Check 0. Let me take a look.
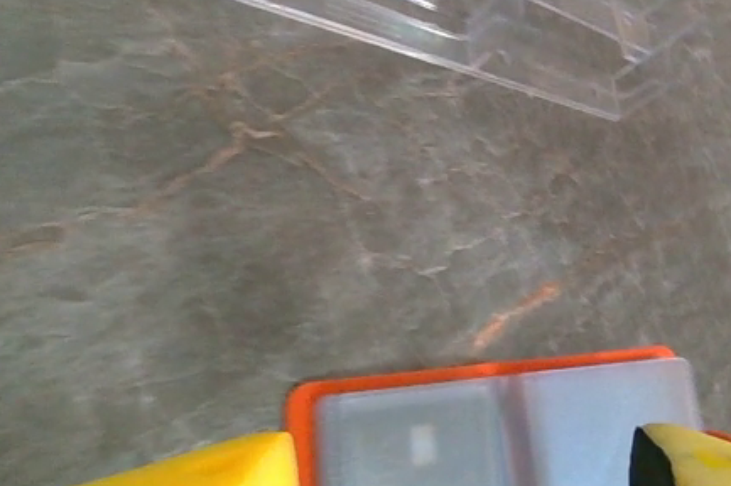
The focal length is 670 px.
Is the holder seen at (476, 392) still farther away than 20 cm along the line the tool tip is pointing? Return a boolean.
False
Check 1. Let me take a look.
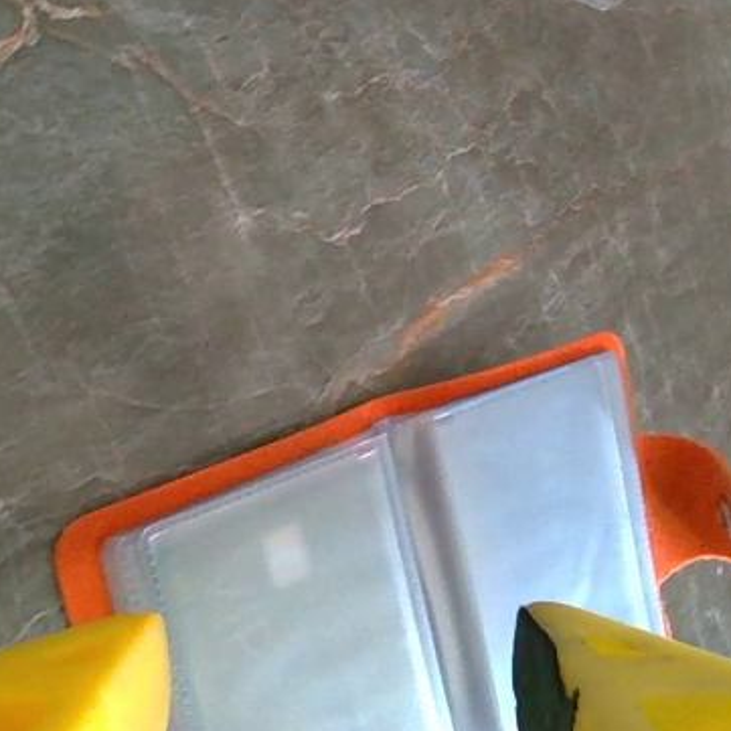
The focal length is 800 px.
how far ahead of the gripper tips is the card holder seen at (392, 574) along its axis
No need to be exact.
Approximately 6 cm.
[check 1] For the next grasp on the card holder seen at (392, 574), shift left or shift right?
Right.
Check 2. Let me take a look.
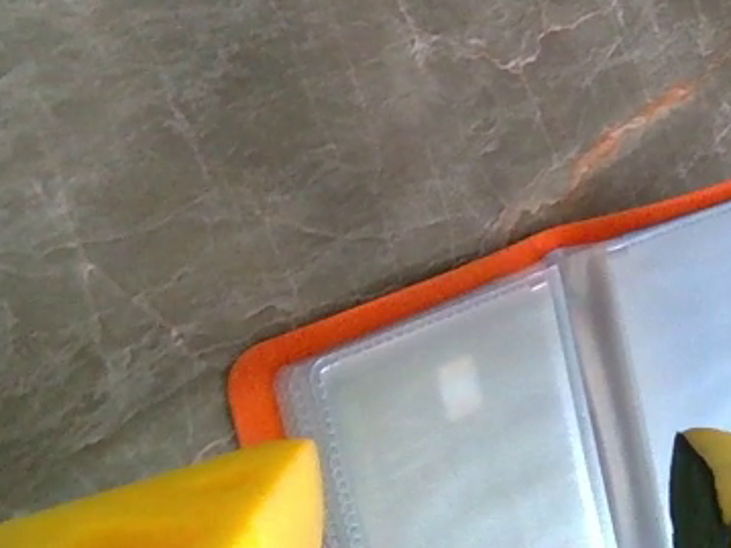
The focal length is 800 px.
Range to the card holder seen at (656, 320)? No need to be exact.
Approximately 18 cm.
